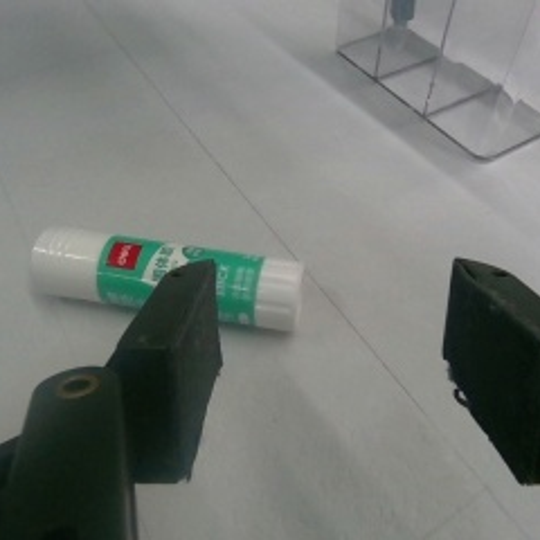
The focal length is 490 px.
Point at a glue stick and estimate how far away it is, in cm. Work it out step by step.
Pixel: (95, 266)
Edge pixels: (31, 257), (300, 298)
Span in pixels = √((300 − 31)² + (298 − 257)²) = 272 px
True span ≈ 9.5 cm
Depth = focal length × true span ÷ span in pixels = 490 × 9.5 ÷ 272 = 17.1 cm
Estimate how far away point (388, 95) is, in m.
0.27
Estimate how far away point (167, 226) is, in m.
0.21
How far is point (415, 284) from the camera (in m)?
0.19
